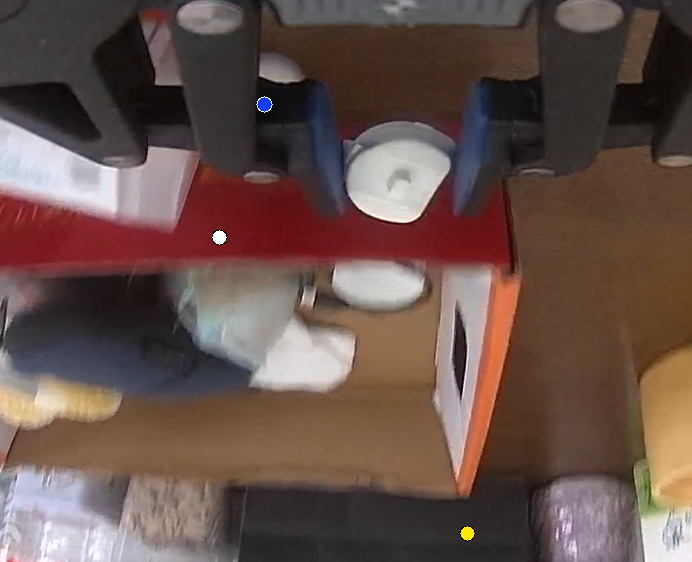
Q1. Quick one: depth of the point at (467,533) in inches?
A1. 20.6 in.

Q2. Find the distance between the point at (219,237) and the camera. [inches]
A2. 7.8 in.

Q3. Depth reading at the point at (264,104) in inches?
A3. 3.9 in.

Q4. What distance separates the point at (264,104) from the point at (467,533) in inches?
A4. 19.8 in.

